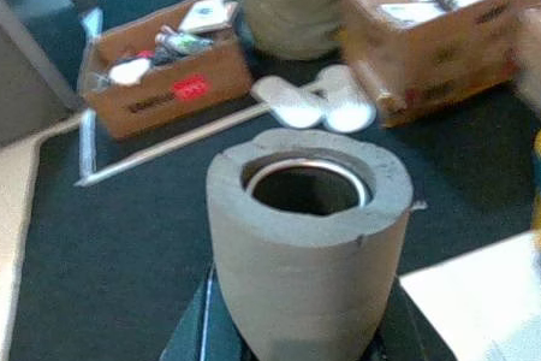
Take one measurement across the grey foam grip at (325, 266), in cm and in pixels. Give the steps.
Actual size: about 2.5 cm
Edges: (213, 240), (391, 282)
Size in pixels = sqrt((391 - 213)^2 + (282 - 240)^2) = 183 px
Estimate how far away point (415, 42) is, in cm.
88.5
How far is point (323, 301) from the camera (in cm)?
6.3
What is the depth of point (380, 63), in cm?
101.5
